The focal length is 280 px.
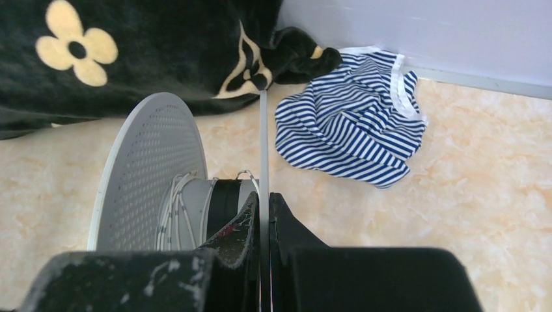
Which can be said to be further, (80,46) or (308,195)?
(308,195)

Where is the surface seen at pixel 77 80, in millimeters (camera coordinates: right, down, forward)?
(-285, -111, 398)

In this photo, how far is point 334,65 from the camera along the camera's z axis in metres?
0.48

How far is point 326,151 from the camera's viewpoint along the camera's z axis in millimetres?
446

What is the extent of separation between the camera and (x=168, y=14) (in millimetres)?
339

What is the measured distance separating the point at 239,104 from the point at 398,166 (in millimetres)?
273

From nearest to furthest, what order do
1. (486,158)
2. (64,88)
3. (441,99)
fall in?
(64,88), (486,158), (441,99)

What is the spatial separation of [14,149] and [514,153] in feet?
3.01

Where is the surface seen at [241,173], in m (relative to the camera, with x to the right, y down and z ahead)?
(-0.060, 0.027, 0.484)

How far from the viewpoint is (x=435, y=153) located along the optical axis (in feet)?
1.46

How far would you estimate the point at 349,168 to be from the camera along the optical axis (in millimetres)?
425

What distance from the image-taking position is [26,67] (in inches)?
14.83

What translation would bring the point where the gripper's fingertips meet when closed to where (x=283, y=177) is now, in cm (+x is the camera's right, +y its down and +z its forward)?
(1.6, 1.2, 32.3)

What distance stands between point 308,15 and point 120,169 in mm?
450

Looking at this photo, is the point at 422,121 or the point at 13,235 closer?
the point at 422,121

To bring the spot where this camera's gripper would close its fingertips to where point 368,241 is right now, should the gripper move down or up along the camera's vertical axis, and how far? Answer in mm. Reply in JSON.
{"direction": "down", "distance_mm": 106}

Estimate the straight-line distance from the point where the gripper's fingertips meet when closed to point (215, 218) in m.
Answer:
0.04

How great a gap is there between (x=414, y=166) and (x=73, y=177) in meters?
0.62

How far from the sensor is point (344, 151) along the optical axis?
1.383 ft

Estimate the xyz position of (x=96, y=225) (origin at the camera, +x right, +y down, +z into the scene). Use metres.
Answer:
(-0.069, 0.026, 0.107)

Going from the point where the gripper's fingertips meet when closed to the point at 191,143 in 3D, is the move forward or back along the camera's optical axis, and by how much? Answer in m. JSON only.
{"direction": "forward", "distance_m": 0.060}

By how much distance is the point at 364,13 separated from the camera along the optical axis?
0.44 meters

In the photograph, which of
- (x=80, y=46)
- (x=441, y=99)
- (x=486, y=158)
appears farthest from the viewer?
(x=441, y=99)

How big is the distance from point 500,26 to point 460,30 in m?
0.05

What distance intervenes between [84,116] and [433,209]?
0.56 metres

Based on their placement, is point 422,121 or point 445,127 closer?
point 422,121

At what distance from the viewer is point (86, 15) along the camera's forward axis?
1.101ft
